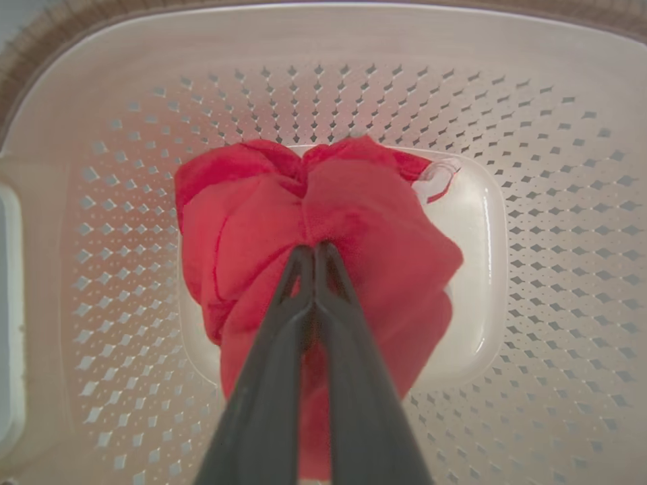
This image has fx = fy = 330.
At which pixel can you see the basket, and how far away, in mm? Write 'unknown' for anything that's not in the picture. Answer: (567, 168), 195 millimeters
Is the spot at (58, 429) or is the spot at (477, 185) the farther one from the camera? Answer: spot at (477, 185)
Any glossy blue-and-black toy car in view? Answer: No
